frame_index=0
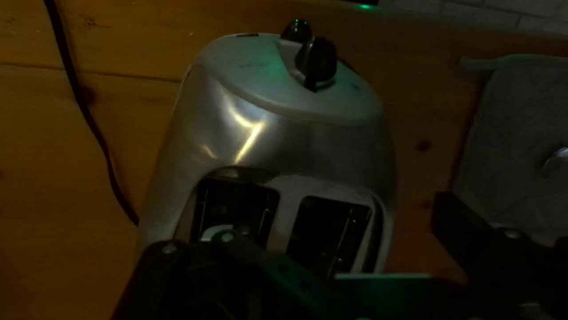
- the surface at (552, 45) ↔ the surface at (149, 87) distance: 15.4 in.
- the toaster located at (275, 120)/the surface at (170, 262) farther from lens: The toaster located at (275, 120).
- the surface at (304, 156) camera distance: 5.8 in.
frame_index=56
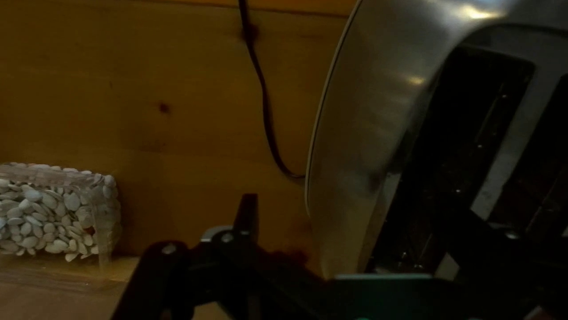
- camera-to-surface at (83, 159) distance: 15.0 in.
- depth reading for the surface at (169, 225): 15.9 in.
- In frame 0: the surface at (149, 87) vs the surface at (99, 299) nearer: The surface at (149, 87).
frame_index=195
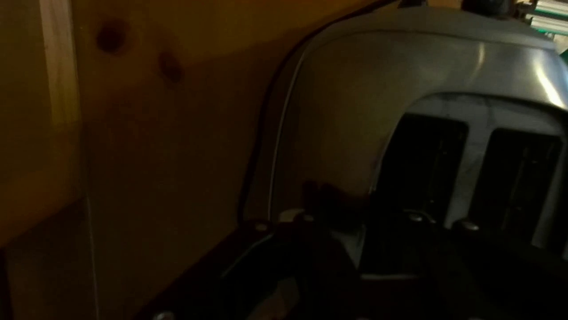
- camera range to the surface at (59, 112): 10.4 in.
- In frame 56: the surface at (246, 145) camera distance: 13.9 in.
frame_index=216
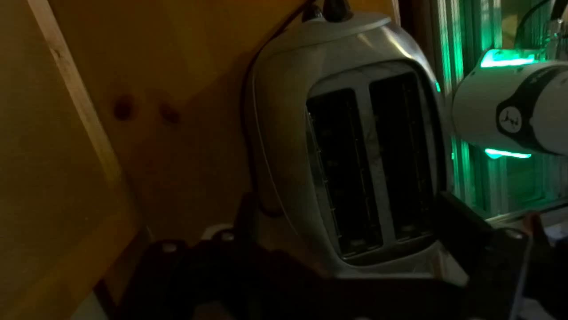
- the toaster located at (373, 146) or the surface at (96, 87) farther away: The surface at (96, 87).
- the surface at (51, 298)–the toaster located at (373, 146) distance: 10.9 in.
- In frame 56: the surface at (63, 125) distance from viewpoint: 14.4 in.
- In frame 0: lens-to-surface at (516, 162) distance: 14.4 in.
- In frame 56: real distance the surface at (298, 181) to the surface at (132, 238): 9.0 in.
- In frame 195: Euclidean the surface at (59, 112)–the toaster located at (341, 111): 9.2 in.
